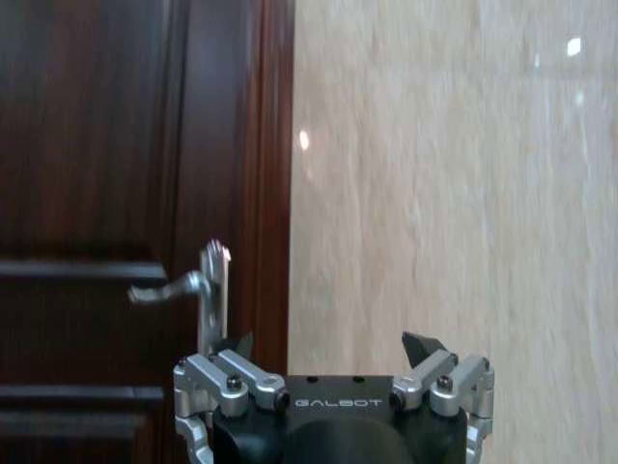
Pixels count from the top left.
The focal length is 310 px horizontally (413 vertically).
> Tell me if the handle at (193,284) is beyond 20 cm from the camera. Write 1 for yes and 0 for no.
1
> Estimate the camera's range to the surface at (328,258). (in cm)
About 34.3 cm.
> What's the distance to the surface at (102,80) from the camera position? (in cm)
About 46.4 cm.
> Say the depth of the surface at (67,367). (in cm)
About 42.0 cm.
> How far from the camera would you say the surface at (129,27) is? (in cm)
About 47.1 cm.
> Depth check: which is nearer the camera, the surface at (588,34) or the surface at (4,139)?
The surface at (588,34).
